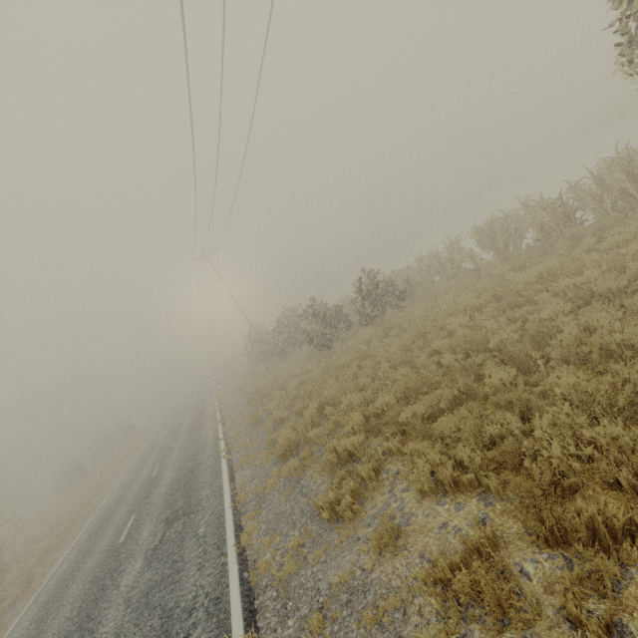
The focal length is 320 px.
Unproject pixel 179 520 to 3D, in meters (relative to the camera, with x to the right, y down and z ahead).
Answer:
(-3.81, 5.53, 8.73)

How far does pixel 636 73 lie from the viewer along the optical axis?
5062 millimetres

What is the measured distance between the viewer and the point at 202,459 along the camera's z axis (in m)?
13.0

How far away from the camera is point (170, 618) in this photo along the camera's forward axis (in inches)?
211

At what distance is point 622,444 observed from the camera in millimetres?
3461

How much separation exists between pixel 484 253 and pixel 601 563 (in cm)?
1797

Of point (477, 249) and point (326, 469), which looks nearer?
point (326, 469)

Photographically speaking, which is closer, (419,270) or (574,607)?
(574,607)

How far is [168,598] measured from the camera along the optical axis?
231 inches

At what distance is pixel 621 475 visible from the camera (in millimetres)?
3285

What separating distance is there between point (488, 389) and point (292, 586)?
4897 mm

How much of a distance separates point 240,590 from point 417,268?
53.8 feet

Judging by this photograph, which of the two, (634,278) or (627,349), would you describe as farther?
(634,278)

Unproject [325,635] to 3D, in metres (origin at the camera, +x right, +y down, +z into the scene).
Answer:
(0.08, 3.69, 3.72)

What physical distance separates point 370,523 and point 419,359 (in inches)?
194

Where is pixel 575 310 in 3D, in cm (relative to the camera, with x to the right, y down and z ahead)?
(547, -18, 679)

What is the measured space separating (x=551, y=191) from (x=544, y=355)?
76.1ft

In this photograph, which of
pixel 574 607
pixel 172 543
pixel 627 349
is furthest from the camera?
pixel 172 543

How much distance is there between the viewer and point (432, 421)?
21.5 feet

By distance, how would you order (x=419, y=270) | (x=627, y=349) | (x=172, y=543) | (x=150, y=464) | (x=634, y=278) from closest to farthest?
1. (x=627, y=349)
2. (x=634, y=278)
3. (x=172, y=543)
4. (x=419, y=270)
5. (x=150, y=464)

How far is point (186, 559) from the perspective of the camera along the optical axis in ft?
22.1
